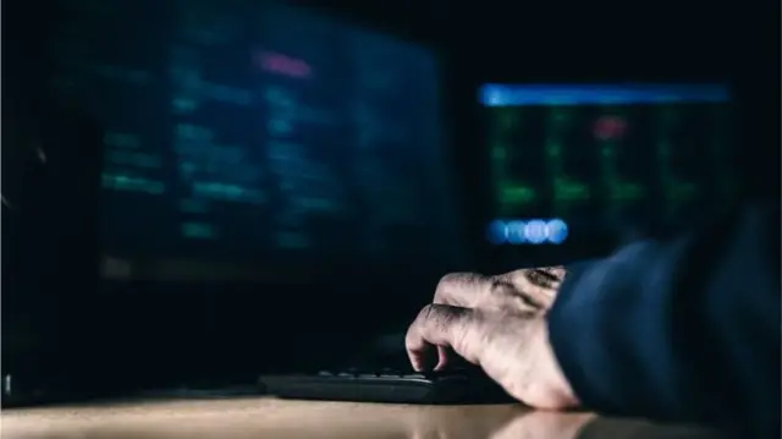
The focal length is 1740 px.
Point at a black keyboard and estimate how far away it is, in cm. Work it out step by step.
Position in the image: (387, 387)
Endpoints: (260, 382), (512, 399)
Span in the image = sqrt((512 - 260)^2 + (399 - 382)^2) = 253 px
Real span ≈ 22.0 cm
Distance = focal length * real span / span in the image = 1740 * 22.0 / 253 = 151.3 cm
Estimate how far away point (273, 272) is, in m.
2.12
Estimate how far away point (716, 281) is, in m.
1.13
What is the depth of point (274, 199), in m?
2.12
